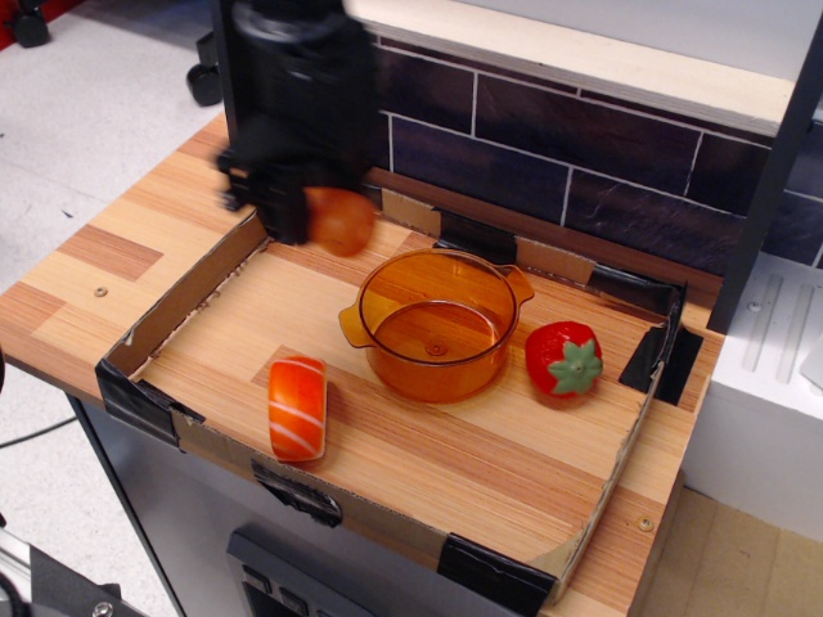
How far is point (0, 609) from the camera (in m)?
0.257
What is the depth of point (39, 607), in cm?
25.8
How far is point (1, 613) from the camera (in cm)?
25.7
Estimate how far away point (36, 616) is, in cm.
25.6
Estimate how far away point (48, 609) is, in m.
0.257
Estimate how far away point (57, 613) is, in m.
0.256
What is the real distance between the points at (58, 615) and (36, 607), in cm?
0.8
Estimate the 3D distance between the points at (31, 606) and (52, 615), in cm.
0.8
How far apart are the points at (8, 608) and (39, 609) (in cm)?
1.0
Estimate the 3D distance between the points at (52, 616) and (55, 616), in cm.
0.1
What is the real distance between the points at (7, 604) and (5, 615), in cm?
0.3
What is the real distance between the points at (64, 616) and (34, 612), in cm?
1.1
